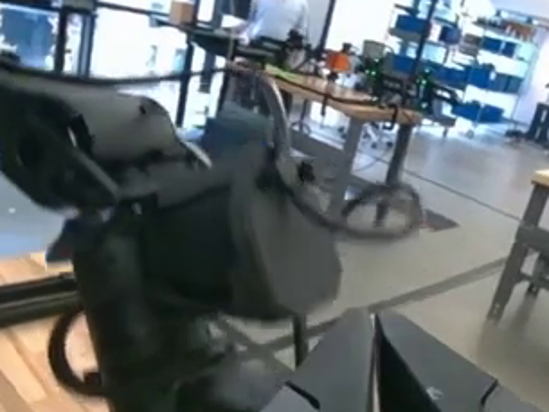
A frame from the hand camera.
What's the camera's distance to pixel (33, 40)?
4487 millimeters
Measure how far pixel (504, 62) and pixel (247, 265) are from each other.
4822 millimeters
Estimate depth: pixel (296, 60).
3672 millimeters
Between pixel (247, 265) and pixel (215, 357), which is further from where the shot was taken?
Pixel (215, 357)
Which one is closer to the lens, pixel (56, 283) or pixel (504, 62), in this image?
Pixel (56, 283)
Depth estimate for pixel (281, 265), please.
244 millimeters
